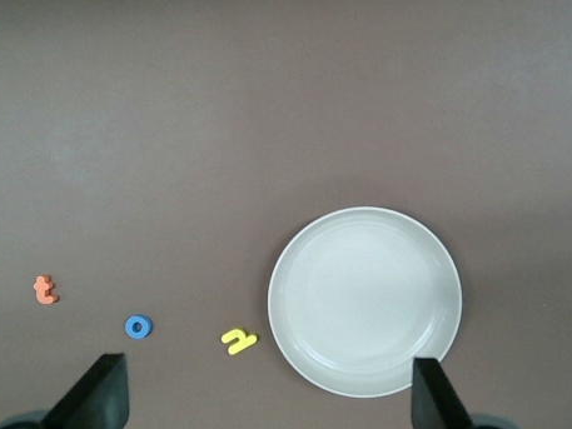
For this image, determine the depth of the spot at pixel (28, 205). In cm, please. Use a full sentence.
In this image, the depth of the spot at pixel (28, 205) is roughly 52.7 cm.
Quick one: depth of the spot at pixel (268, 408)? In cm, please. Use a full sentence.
From where the picture was taken, the spot at pixel (268, 408) is about 53.6 cm away.
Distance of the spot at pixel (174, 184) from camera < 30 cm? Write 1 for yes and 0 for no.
0
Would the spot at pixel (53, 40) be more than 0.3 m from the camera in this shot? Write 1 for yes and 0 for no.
1
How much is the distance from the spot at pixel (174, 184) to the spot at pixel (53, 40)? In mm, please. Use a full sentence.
From the spot at pixel (174, 184) to the spot at pixel (53, 40) it is 198 mm.
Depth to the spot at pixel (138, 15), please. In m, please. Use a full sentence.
The camera sees the spot at pixel (138, 15) at a depth of 0.502 m.
